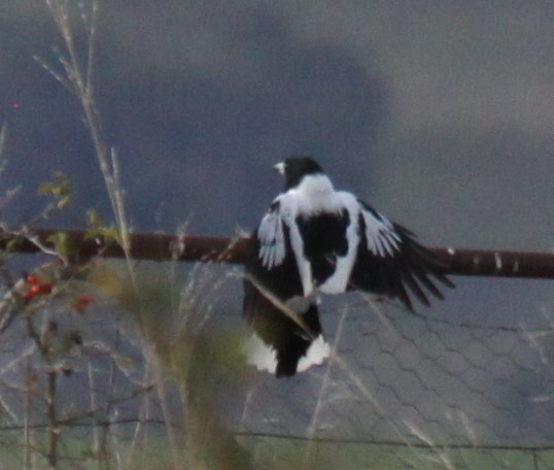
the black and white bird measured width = 0.27 metres
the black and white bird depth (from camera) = 2.84 metres
